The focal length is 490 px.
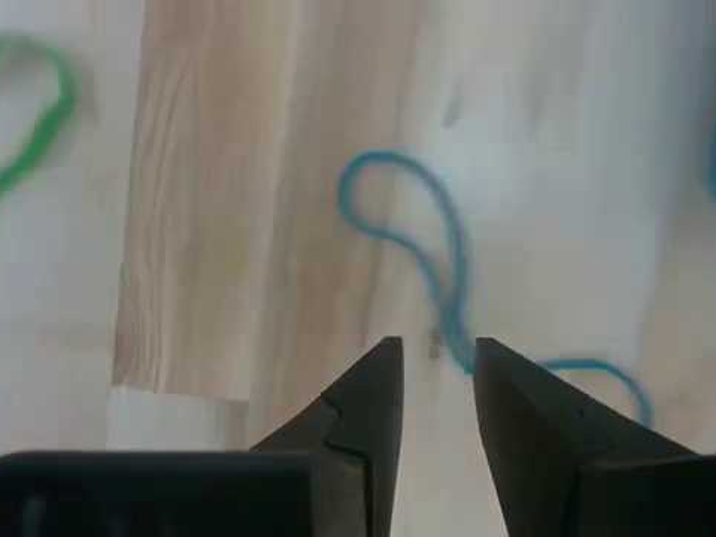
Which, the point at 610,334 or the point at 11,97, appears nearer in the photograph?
the point at 11,97

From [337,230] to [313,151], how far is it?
26mm

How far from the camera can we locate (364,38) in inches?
5.78

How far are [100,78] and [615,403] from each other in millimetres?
201

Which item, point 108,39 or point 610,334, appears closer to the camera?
point 108,39

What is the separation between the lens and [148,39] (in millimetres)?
144

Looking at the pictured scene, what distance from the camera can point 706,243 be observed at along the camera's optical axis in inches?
6.40

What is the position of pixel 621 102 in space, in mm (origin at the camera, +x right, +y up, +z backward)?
(87, 55, -153)

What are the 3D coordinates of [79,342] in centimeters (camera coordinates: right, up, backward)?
(-8.7, -2.3, -15.7)

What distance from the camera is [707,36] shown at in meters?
0.15

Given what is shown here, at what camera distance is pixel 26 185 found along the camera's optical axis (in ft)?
0.49

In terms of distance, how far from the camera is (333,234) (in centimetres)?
15.6

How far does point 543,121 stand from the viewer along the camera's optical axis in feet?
0.50

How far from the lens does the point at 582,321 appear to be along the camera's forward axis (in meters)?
0.17

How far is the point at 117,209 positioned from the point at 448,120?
4.16 inches

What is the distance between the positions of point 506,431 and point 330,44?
121mm
